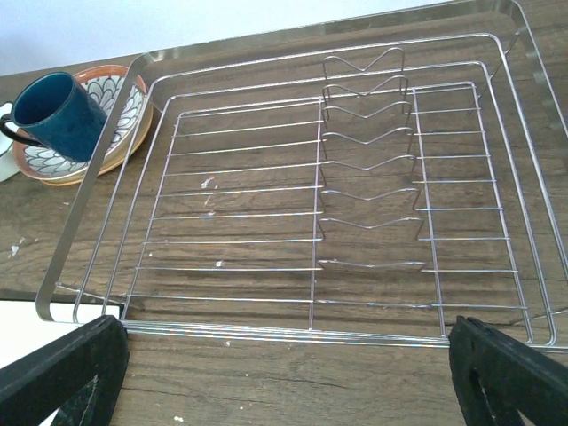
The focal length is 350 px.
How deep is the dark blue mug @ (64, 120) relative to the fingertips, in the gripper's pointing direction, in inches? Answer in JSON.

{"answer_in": 13.5}

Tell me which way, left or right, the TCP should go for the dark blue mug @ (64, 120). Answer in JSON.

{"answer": "left"}

